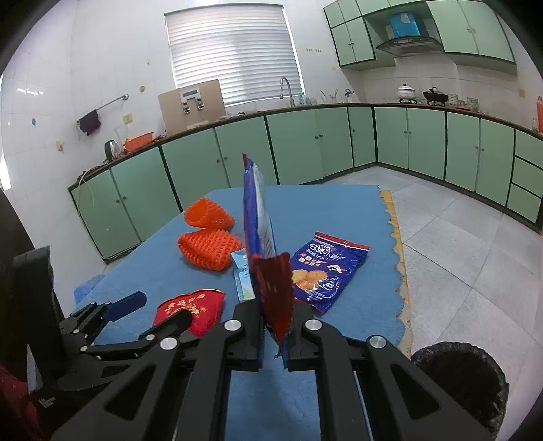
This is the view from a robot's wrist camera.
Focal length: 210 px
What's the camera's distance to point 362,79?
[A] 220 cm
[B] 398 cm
A
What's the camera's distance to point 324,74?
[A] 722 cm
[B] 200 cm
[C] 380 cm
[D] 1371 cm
B
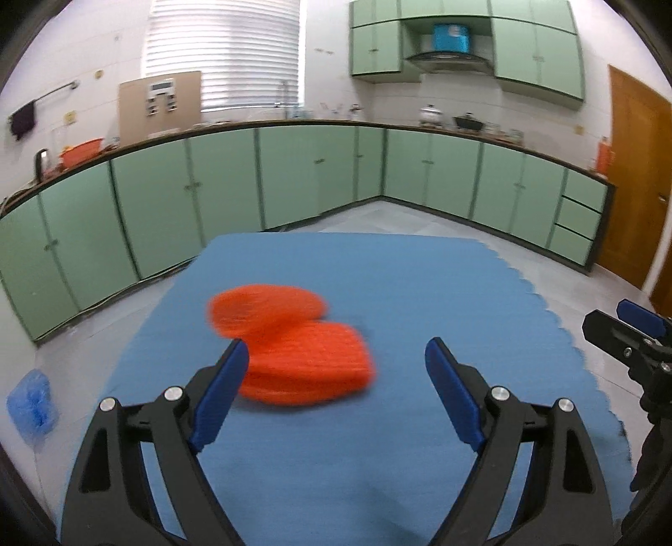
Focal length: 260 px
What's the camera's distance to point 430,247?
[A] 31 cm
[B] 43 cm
B
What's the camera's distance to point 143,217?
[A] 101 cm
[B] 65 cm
A
